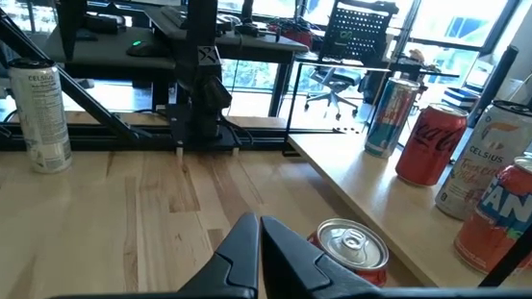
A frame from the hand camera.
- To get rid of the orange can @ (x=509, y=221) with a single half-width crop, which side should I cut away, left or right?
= right
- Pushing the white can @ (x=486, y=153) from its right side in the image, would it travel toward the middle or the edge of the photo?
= the middle
